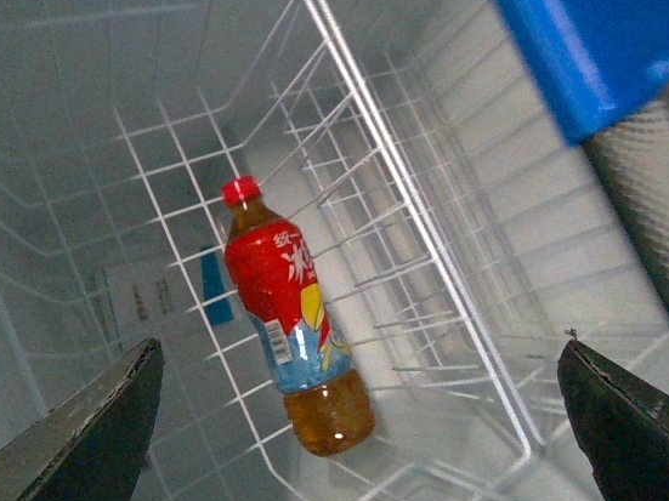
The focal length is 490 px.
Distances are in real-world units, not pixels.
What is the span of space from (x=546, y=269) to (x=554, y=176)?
102mm

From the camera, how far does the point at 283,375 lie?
37.1 centimetres

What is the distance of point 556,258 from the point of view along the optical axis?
1.695 ft

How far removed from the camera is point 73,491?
69 mm

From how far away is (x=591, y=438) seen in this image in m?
0.090

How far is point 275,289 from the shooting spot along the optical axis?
36.8cm

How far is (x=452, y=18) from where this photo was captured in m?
0.537

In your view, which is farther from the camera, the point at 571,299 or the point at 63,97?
the point at 571,299

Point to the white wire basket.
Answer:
(437,257)

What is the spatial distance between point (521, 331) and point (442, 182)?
0.203 meters

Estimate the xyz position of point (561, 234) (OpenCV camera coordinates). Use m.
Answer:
(0.233, -0.016, 0.504)

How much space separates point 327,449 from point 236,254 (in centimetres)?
16.3

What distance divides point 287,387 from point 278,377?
0.010 metres

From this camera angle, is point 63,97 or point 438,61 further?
point 438,61

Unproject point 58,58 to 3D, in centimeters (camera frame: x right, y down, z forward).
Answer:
(-18.6, -13.0, 31.8)

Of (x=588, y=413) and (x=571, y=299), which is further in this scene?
(x=571, y=299)

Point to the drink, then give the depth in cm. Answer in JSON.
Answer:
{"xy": [288, 317], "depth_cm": 36.8}

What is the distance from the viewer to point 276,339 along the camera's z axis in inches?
14.62

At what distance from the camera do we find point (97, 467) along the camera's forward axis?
74 millimetres
